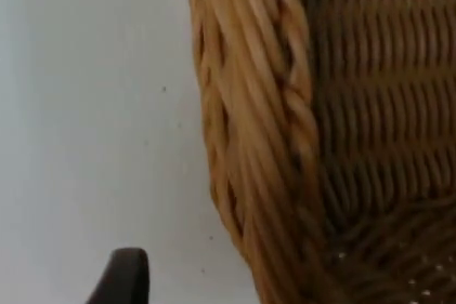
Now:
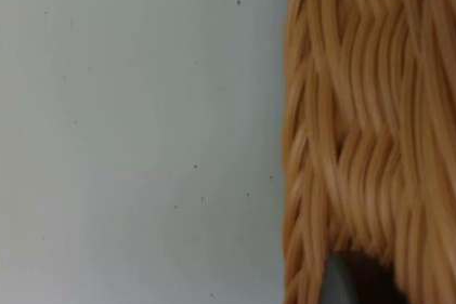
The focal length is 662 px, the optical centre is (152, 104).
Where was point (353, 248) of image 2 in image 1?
moved
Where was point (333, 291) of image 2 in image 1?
on the gripper
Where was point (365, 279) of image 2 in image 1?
on the gripper
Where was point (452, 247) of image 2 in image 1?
moved
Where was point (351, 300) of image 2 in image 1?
on the gripper
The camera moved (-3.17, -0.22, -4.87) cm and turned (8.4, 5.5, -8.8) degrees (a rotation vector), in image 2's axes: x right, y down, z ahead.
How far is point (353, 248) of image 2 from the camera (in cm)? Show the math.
Same point in image 1: it moved, so can't triangulate
Estimated depth: about 13.6 cm
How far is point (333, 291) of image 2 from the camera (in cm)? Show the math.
Same point in image 1: it moves with the camera, so can't triangulate
Estimated depth: about 11.1 cm
